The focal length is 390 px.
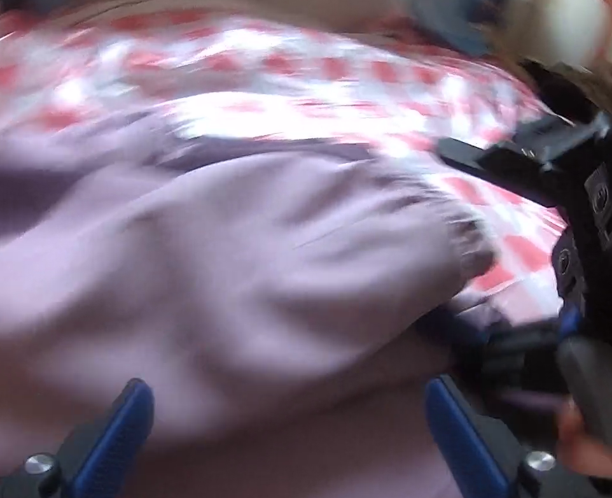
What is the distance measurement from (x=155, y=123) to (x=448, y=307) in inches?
11.39

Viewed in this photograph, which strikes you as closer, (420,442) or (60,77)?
(420,442)

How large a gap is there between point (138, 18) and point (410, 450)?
777mm

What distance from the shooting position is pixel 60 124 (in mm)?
363

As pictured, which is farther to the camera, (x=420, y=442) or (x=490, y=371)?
(x=490, y=371)

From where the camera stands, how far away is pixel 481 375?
0.23 meters

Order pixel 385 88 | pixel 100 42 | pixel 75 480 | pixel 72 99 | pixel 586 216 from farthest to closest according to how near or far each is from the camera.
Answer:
1. pixel 385 88
2. pixel 100 42
3. pixel 72 99
4. pixel 586 216
5. pixel 75 480

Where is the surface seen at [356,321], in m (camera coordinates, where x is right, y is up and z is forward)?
(0.024, -0.034, 0.183)

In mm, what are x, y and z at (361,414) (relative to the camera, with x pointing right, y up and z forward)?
(30, -87, 193)

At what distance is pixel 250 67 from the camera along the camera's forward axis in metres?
0.55

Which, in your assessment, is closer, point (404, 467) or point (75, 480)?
point (75, 480)

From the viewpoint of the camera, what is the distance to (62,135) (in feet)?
0.97

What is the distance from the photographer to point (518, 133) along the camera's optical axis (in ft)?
2.14

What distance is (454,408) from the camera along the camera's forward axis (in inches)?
3.62

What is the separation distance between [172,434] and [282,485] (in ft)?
0.19

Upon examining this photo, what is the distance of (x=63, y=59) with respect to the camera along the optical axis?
43.7cm

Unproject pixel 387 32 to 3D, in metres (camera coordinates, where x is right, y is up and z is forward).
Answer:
(0.237, 0.621, 0.982)

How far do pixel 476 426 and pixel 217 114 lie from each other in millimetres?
454

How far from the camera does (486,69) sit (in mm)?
830

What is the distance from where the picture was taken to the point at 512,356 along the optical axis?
21.4cm

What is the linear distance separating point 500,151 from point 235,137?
27.5 cm

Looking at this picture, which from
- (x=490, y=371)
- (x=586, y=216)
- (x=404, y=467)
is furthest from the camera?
(x=490, y=371)

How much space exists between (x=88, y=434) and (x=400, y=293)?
155 mm
